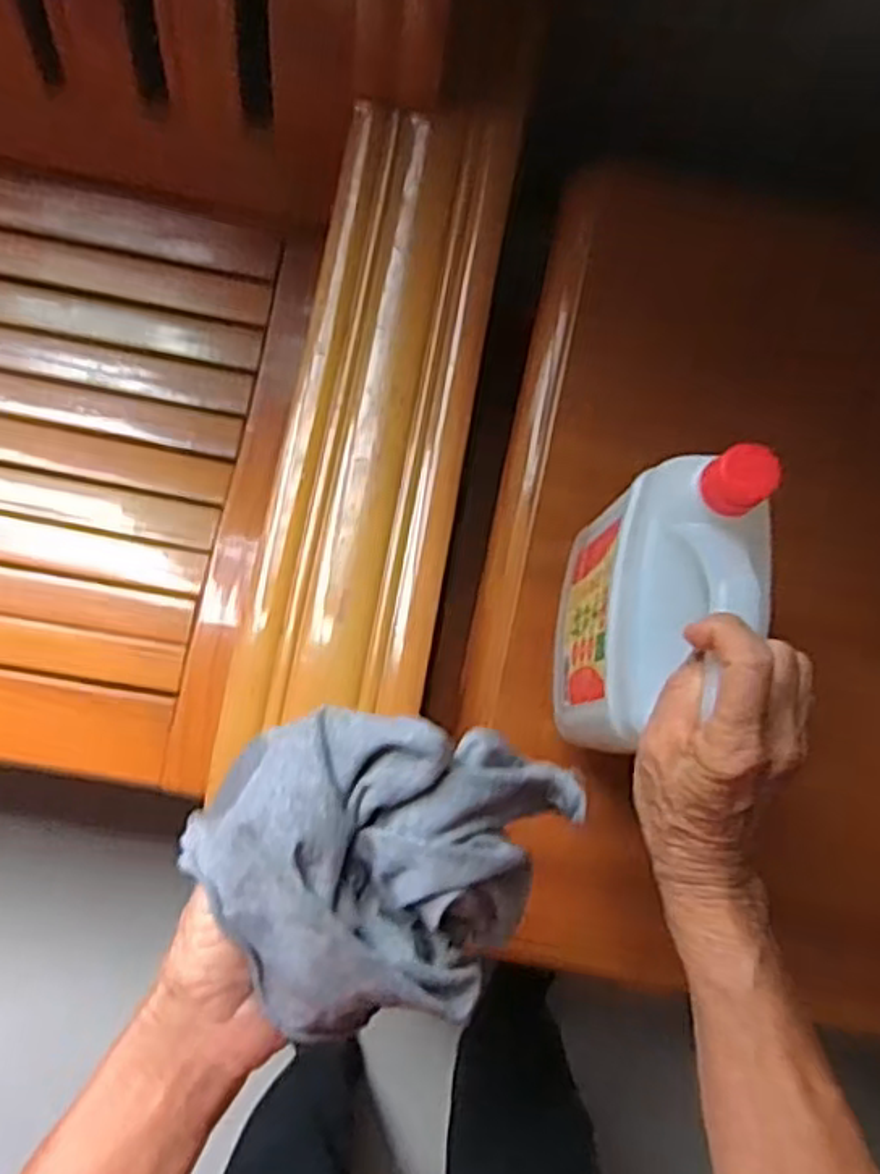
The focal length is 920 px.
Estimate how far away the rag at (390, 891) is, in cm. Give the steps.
Endpoints: (187, 818), (583, 818)
Physical size ~ 17.0 cm
Apparent size = 583 - 187 = 396 px
Depth = focal length * physical size / apparent size = 920 * 17.0 / 396 = 39.5 cm
